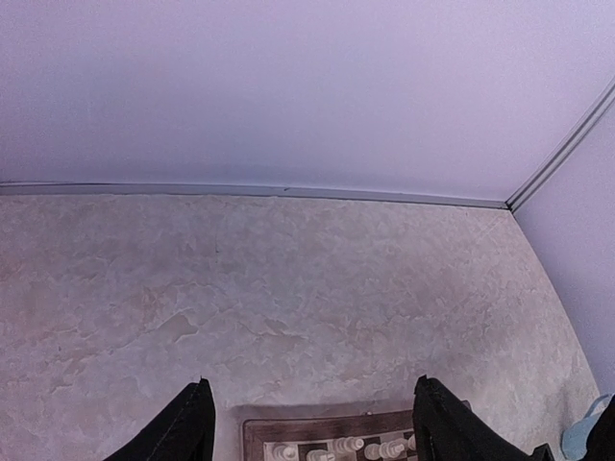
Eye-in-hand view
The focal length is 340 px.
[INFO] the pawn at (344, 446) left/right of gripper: Right
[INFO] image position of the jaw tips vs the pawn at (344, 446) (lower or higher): Higher
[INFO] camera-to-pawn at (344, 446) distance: 12 in
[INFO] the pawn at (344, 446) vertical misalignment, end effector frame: 9 in down
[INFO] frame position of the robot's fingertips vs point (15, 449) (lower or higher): Higher
